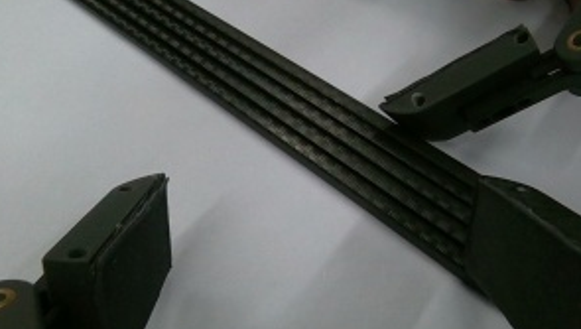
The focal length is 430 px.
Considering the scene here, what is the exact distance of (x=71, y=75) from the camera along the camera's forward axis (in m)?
0.133

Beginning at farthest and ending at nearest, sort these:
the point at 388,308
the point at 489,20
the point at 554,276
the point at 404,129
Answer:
the point at 489,20, the point at 404,129, the point at 388,308, the point at 554,276

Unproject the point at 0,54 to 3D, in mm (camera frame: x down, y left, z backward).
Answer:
(-35, 93, -135)

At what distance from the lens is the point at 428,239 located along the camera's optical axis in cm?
11.1

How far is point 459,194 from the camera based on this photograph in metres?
0.118

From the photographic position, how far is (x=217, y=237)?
0.110 metres

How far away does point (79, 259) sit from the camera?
0.061 meters

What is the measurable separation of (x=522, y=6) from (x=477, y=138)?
0.070m

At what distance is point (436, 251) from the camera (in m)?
0.110

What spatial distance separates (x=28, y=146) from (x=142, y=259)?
6.7cm

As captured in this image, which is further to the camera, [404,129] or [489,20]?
[489,20]

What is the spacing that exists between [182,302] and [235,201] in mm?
29

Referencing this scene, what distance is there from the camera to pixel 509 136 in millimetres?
136

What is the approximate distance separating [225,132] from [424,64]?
0.073 meters

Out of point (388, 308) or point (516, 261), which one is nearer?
point (516, 261)

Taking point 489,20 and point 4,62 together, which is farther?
point 489,20

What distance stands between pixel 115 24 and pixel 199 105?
0.143ft

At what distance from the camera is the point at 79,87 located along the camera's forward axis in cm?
13.1

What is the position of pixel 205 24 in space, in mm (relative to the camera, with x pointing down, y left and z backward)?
(-47, 29, -144)

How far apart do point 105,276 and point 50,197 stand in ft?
0.202

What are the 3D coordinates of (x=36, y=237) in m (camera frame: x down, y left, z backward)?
(0.019, 0.065, -0.106)

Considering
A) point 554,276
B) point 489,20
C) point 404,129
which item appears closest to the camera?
point 554,276

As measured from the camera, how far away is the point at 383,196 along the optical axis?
0.117 metres
